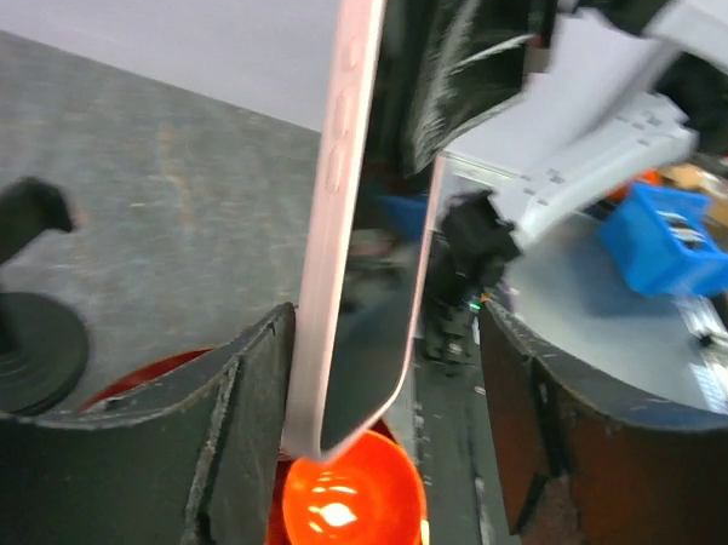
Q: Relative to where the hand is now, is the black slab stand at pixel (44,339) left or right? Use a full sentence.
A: To center on the black slab stand at pixel (44,339), the arm must translate left.
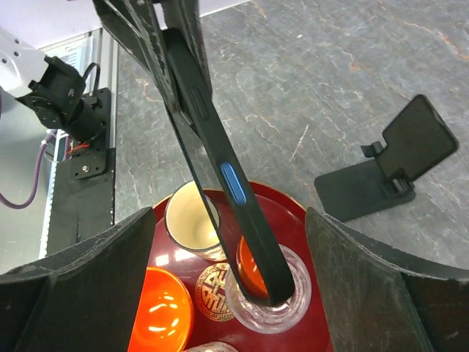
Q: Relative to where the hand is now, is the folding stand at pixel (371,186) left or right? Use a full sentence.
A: To center on the folding stand at pixel (371,186), the arm must translate right.
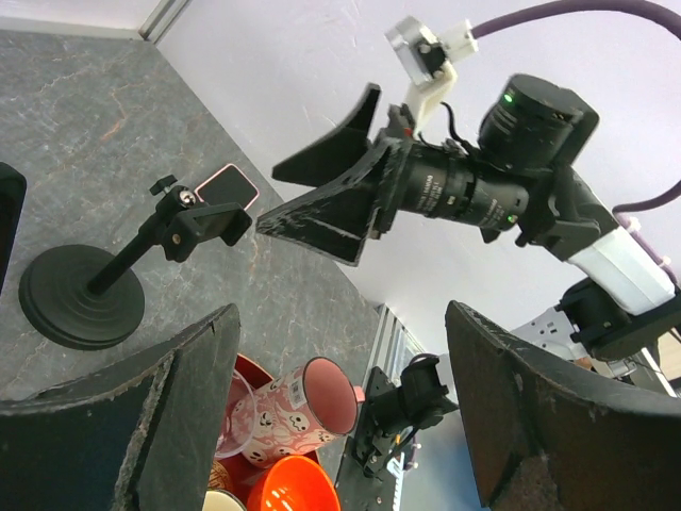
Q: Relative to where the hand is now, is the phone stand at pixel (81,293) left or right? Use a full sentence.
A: To center on the phone stand at pixel (81,293), the arm must translate left.
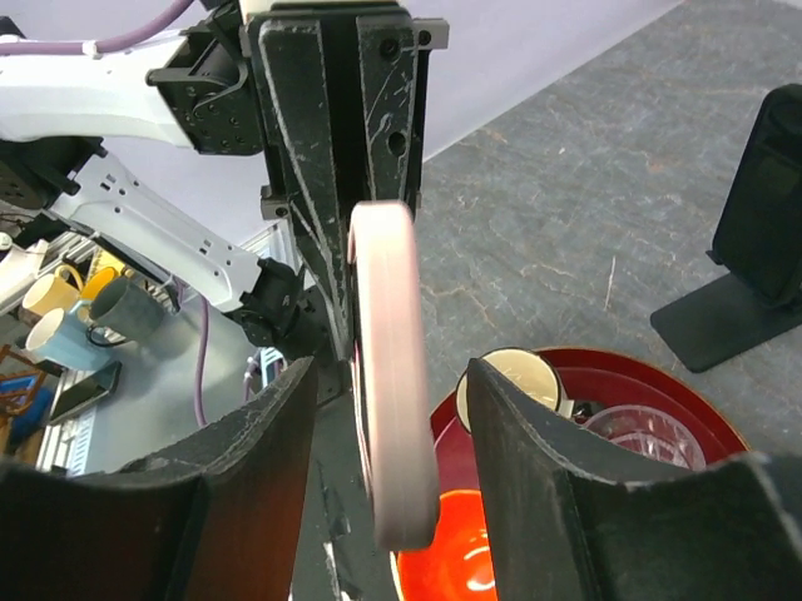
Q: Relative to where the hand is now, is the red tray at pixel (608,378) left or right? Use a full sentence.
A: To center on the red tray at pixel (608,378), the arm must translate right.
